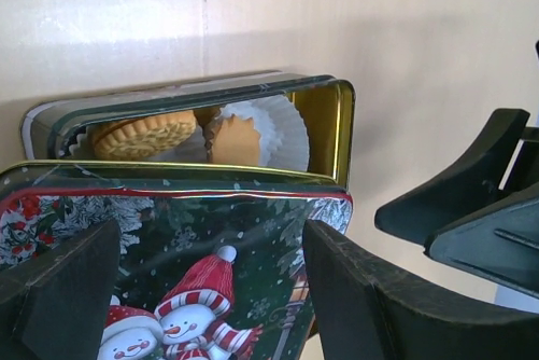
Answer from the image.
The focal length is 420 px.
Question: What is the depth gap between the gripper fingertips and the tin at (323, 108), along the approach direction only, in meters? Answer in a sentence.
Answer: That'd be 0.109 m.

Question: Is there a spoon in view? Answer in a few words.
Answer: No, there isn't

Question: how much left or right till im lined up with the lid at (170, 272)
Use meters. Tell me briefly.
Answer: Best guess: 0.017 m left.

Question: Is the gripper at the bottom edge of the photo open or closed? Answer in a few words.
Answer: Open, around the lid

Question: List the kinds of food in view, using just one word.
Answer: Cookies

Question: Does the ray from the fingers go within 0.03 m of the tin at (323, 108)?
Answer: Nope.

